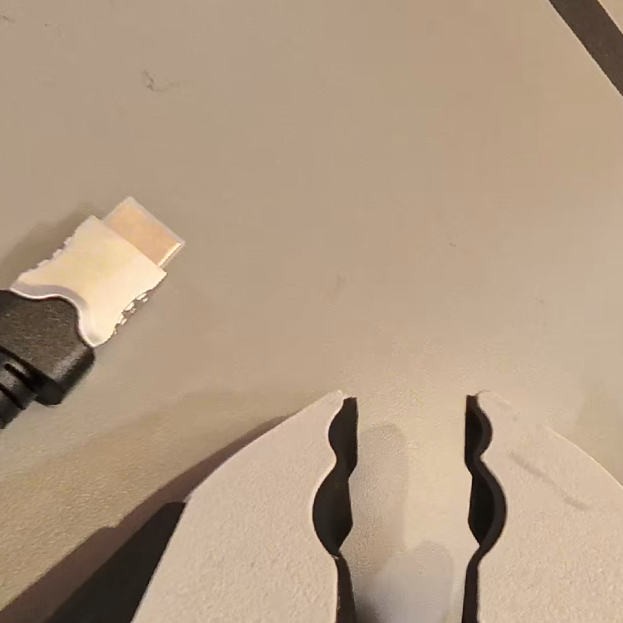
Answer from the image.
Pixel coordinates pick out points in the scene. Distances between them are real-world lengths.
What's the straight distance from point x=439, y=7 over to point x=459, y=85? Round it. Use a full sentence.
A straight line from point x=439, y=7 to point x=459, y=85 would be 4 cm long.
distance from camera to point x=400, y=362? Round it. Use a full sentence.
Relative to the camera, point x=400, y=362 sits at a depth of 17 cm.
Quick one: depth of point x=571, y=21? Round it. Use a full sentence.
From where the picture was taken, point x=571, y=21 is about 31 cm away.
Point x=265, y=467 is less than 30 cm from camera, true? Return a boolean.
true
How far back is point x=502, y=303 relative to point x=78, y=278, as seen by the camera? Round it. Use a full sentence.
With point x=78, y=278 set to zero depth, point x=502, y=303 sits at 7 cm.
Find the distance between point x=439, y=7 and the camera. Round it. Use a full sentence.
The photo places point x=439, y=7 at a depth of 26 cm.
